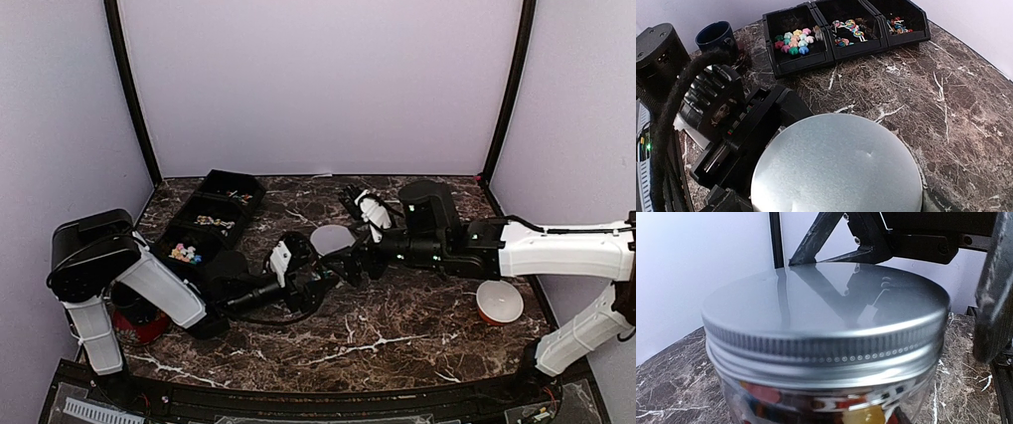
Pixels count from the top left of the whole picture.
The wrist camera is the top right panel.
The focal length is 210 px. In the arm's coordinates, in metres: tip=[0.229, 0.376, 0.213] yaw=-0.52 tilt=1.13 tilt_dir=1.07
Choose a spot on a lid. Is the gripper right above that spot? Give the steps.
Lid: at (837, 186)
Going straight down, the gripper lands at: (829, 204)
Offset right in the picture ≈ 0.004 m
Offset up in the picture ≈ 0.007 m
Picture right, in the arm's axes = (cos(yaw), sin(yaw)) = (cos(-0.52), sin(-0.52)) = (0.868, -0.497)
Picture up, in the arm's axes = (-sin(yaw), cos(yaw)) = (0.497, 0.868)
Move = offset right * picture right + offset up * picture up = 0.004 * (0.868, -0.497) + 0.007 * (0.497, 0.868) = (0.007, 0.004) m
Goal = tip + move = (0.229, 0.376) + (0.007, 0.004) = (0.236, 0.380) m
Distance to move = sqrt(0.007^2 + 0.004^2) = 0.008 m
Lined up (within 0.02 m)? 0.008 < 0.02, so yes
